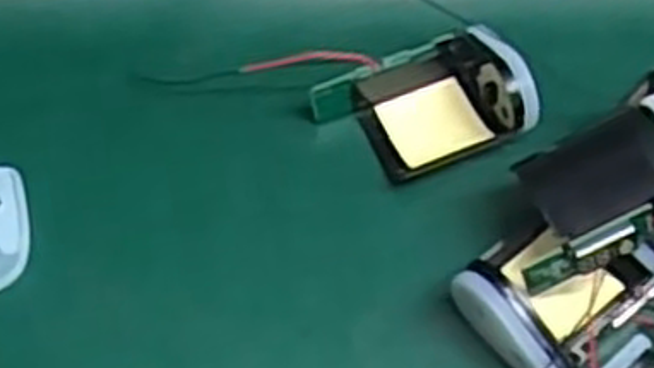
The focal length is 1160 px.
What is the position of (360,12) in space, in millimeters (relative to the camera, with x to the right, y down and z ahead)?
(10, -49, 334)

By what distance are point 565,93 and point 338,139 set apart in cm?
6.4

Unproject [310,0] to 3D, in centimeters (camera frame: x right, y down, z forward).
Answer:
(-0.5, -5.3, 34.0)

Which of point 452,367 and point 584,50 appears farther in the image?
point 584,50

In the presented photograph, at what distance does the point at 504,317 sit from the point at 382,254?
4.2 centimetres

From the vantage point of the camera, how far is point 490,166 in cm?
31.1

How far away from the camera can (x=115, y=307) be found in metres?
0.30

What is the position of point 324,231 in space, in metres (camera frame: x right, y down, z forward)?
(-0.001, 0.013, 0.305)

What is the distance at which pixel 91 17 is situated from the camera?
1.107 feet

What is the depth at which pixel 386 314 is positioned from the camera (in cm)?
29.3

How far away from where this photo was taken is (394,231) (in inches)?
12.00

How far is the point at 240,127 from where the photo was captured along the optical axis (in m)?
0.32

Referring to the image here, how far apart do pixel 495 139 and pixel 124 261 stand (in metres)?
0.10

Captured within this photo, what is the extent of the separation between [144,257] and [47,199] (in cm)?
3.2

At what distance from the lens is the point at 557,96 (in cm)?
31.8

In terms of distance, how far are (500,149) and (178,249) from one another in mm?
90

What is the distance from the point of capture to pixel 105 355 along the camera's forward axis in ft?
0.95

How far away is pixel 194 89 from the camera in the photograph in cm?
32.4

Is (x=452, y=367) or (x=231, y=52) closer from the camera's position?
(x=452, y=367)

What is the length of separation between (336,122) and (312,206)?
27 mm
